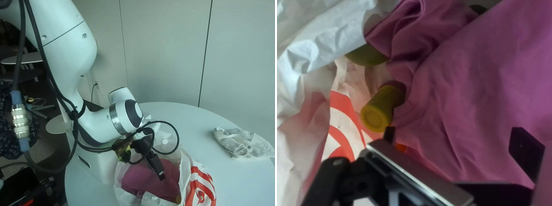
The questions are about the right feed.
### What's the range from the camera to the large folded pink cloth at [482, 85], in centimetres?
About 18.7 centimetres.

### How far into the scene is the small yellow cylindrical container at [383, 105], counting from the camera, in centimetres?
24.9 centimetres from the camera.

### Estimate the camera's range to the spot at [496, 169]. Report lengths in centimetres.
Roughly 19.6 centimetres from the viewpoint.

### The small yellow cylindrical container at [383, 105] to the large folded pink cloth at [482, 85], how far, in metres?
Straight line: 0.116 metres.

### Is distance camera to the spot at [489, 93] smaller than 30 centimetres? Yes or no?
yes

